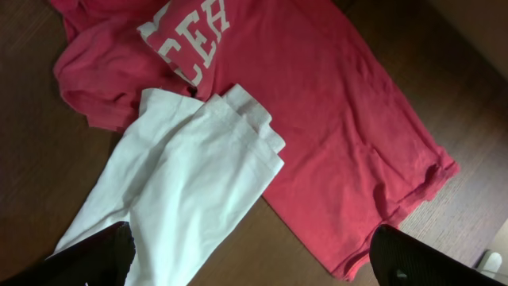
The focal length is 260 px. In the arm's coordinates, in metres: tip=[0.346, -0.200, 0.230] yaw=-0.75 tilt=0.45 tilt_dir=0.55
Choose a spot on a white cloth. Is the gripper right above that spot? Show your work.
White cloth: pixel (194, 165)
Going straight down, the gripper lands at: (229, 172)
Gap right in the image ≈ -0.041 m
Gap up in the image ≈ 0.009 m
Image right, in the arm's axes = (cos(yaw), sin(yaw)) = (cos(-0.75), sin(-0.75)) = (0.732, -0.682)
Image up, in the arm's axes = (-sin(yaw), cos(yaw)) = (0.682, 0.732)
Move = gap right × image right + gap up × image up = -0.041 × (0.732, -0.682) + 0.009 × (0.682, 0.732) = (-0.024, 0.035) m
Target = tip + move = (0.346, -0.200) + (-0.024, 0.035) = (0.322, -0.165) m
Distance to move = √((-0.024)² + 0.035²) = 0.042 m
Lined up (within 0.02 m)? 0.042 ≥ 0.02, so no
